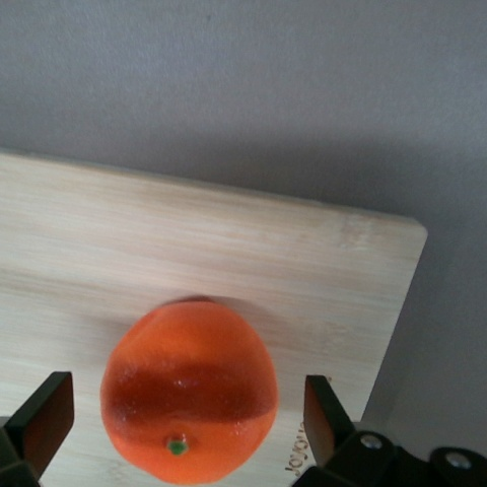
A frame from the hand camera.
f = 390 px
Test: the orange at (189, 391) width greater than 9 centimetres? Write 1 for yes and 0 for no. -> 0
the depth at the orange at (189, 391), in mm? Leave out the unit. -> 145
